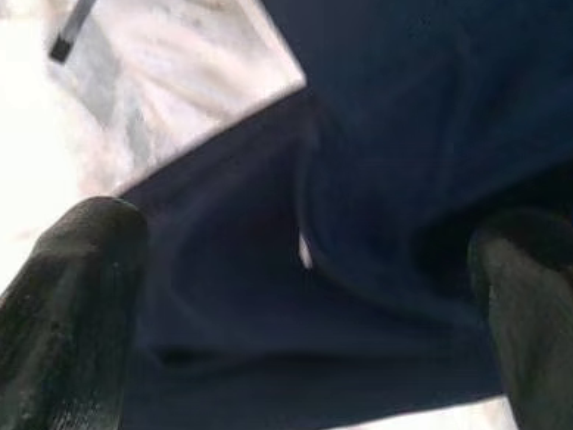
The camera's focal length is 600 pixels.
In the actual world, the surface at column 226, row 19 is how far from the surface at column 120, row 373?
103.9 centimetres

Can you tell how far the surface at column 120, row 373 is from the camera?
7.7 centimetres

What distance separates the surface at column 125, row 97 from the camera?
84.7 centimetres

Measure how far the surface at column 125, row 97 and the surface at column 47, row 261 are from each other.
82.0 centimetres

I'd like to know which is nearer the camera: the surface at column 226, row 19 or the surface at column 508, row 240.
The surface at column 508, row 240

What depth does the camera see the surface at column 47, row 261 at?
7.2 centimetres

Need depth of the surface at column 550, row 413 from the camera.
7.7 centimetres

